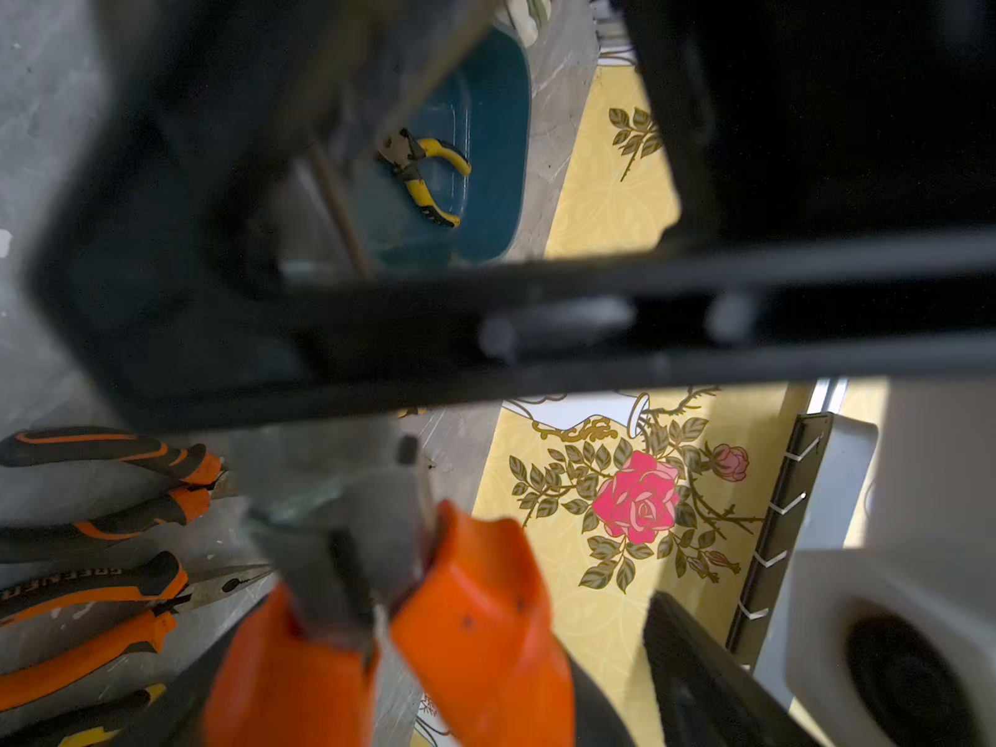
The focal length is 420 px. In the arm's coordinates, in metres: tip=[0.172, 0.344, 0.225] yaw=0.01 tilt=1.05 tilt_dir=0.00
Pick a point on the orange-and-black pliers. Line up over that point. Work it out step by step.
Orange-and-black pliers: pixel (84, 442)
Spot straight below the gripper: (54, 379)
Gap right in the picture: about -0.001 m
Gap up in the picture: about -0.030 m
Picture right, in the arm's axes = (cos(yaw), sin(yaw)) = (cos(0.01), sin(0.01)) = (1.000, 0.010)
Picture up, in the arm's axes = (-sin(yaw), cos(yaw)) = (-0.010, 1.000)
Move = gap right * picture right + gap up * picture up = -0.001 * (1.000, 0.010) + (-0.030) * (-0.010, 1.000) = (-0.001, -0.030) m
New position = tip + move = (0.172, 0.344) + (-0.001, -0.030) = (0.171, 0.314) m
Length of the move = sqrt((-0.001)^2 + (-0.030)^2) = 0.030 m
Already lined up (within 0.02 m)? 0.030 >= 0.02, so no
